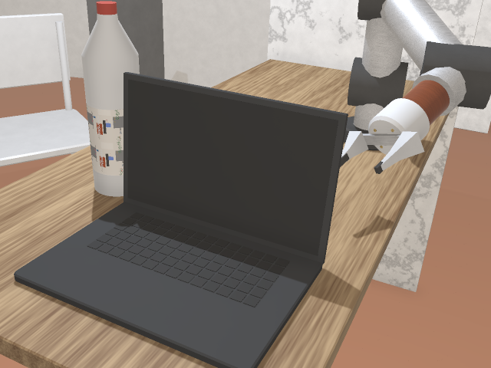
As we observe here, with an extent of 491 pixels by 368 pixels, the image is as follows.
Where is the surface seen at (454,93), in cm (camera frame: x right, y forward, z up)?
(33.4, 84.2, 14.4)

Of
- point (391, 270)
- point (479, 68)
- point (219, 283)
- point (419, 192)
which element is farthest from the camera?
point (391, 270)

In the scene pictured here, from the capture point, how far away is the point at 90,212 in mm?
849

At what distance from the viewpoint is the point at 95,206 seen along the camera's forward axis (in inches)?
34.16

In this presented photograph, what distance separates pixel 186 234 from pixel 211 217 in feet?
0.152

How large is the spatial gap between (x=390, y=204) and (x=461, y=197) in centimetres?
192.8

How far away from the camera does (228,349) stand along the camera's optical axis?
57.5 centimetres

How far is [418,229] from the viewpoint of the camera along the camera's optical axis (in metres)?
1.846

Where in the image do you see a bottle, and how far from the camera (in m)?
(107, 96), 0.822 m

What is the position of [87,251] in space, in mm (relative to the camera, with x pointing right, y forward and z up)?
(-219, 730, -94)

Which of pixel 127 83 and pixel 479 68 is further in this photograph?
pixel 479 68

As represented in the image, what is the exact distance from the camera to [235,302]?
646mm

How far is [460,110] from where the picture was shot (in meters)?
3.515

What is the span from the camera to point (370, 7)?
0.999 m

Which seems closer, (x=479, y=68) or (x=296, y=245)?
(x=296, y=245)

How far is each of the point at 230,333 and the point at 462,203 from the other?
2275 millimetres

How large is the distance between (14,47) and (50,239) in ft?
4.931

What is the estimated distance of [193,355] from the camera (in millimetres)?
574
